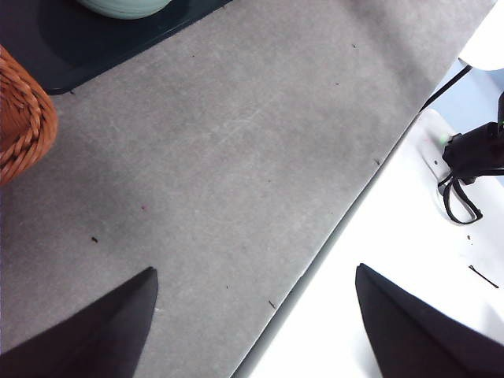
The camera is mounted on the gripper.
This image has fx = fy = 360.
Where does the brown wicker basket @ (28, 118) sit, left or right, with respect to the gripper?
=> Left
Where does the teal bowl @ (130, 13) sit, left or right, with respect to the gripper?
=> Left
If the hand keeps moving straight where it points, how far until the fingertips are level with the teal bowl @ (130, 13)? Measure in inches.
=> Approximately 9.3 inches
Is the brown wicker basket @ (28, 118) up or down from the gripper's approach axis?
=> Up
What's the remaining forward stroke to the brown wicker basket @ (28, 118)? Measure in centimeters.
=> Approximately 11.6 centimeters
